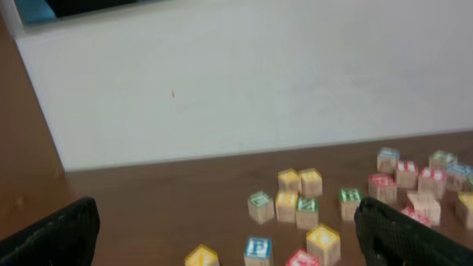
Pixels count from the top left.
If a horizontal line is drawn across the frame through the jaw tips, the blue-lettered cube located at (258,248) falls below it.
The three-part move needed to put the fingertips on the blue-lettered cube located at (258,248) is 4.1 centimetres to the right, 21.2 centimetres down and 15.0 centimetres forward.
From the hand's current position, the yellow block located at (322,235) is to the right.
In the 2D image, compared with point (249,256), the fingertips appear higher.
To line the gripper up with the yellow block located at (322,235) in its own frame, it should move 12.0 centimetres to the right and 20.1 centimetres down.
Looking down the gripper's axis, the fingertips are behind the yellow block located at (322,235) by 15.9 centimetres.
